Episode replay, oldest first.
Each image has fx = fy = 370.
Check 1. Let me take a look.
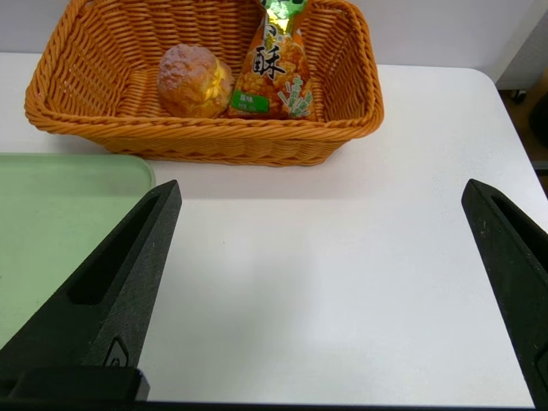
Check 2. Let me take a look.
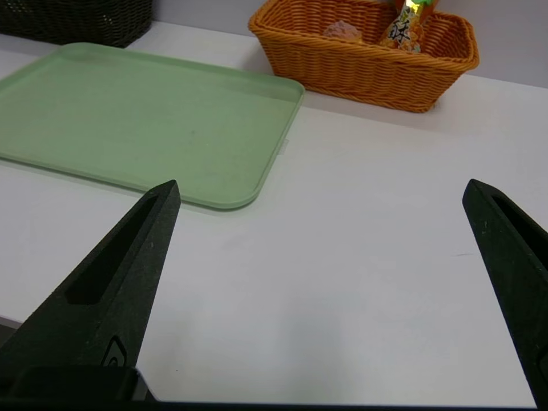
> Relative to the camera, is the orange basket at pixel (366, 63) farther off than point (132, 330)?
yes
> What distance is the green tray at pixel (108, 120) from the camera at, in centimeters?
45.5cm
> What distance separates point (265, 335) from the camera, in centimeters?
27.0cm
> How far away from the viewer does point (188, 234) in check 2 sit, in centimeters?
33.7cm
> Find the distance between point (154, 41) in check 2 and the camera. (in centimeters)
63.5cm
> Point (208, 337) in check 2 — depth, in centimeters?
26.8cm
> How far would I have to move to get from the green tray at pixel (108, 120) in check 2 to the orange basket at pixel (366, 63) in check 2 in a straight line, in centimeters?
32.4cm
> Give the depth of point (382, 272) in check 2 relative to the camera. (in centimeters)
31.4cm
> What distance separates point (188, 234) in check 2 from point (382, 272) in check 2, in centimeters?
17.4cm
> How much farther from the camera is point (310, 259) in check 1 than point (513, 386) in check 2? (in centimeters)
8.4cm
